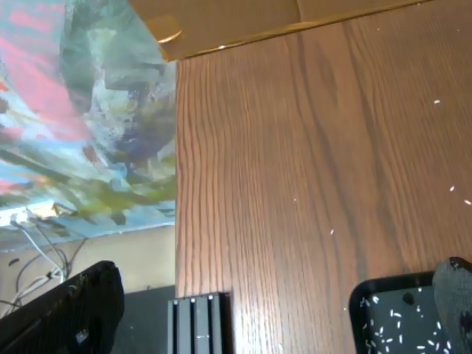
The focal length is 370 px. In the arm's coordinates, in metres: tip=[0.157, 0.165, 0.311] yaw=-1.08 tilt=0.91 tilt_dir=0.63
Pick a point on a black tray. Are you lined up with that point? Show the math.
Black tray: at (396, 326)
Spot straight below the gripper: (328, 314)
Error right in the picture ≈ 0.066 m
Error up in the picture ≈ -0.010 m
Picture right, in the arm's axes = (cos(yaw), sin(yaw)) = (cos(-1.08), sin(-1.08)) = (0.471, -0.882)
Picture up, in the arm's axes = (-sin(yaw), cos(yaw)) = (0.882, 0.471)
Move = error right * picture right + error up * picture up = 0.066 * (0.471, -0.882) + (-0.010) * (0.882, 0.471) = (0.022, -0.063) m
Goal = tip + move = (0.157, 0.165) + (0.022, -0.063) = (0.179, 0.102) m
Distance to move = sqrt(0.022^2 + (-0.063)^2) = 0.067 m
Lined up (within 0.02 m)? 0.067 >= 0.02, so no
